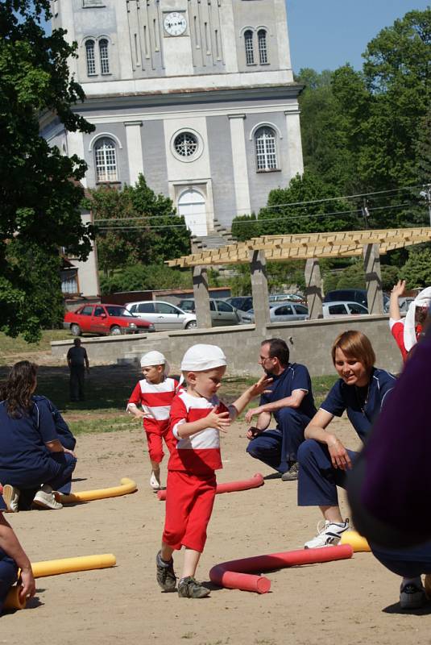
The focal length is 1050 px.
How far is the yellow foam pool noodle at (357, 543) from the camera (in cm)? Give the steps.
Edge pixels: (343, 533), (370, 551)
Physical size ≈ 24.1 cm
Size in the image = √((370 − 343)² + (551 − 533)²) = 32 px
Depth = focal length × physical size / size in the image = 1050 × 24.1 / 32 = 790.8 cm
